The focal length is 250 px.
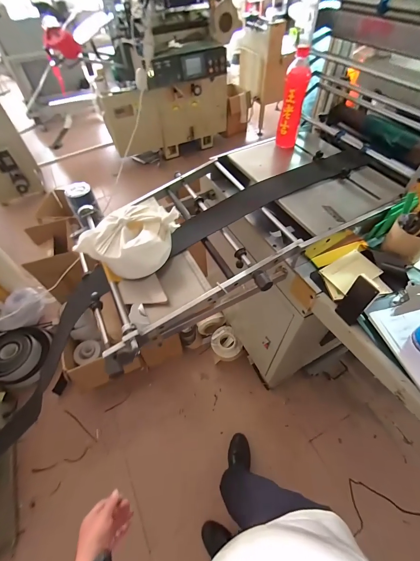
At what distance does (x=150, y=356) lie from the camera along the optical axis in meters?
1.397

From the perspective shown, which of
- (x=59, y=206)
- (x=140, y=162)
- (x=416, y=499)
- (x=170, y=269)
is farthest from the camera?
(x=140, y=162)

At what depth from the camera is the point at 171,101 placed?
218.2 centimetres

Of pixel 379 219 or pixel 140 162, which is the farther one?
pixel 140 162

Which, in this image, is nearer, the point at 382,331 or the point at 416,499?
the point at 382,331

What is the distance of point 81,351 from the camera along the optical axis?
1248mm

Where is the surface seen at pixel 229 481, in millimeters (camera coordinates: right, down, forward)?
(81, 815, 1033)

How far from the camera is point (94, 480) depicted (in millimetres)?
1124

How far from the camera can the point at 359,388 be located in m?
1.283

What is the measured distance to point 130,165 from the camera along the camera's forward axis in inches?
94.77

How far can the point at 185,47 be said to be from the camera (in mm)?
1968

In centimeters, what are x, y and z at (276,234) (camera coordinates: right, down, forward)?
(16.9, -11.6, 64.7)

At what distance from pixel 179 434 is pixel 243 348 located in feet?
1.653

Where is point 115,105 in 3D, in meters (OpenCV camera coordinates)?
(-0.773, -1.427, 2.076)

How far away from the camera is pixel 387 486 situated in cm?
106.3

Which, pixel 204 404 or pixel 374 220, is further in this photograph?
pixel 204 404

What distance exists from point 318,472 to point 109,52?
3099mm

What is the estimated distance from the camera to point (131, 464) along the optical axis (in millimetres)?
1160

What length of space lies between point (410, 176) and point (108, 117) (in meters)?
2.422

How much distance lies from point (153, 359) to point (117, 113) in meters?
2.024

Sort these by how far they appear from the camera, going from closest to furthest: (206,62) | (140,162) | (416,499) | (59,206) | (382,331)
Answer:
1. (382,331)
2. (416,499)
3. (59,206)
4. (206,62)
5. (140,162)

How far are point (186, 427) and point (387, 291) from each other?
108.4cm

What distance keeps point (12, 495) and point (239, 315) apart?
4.029 feet
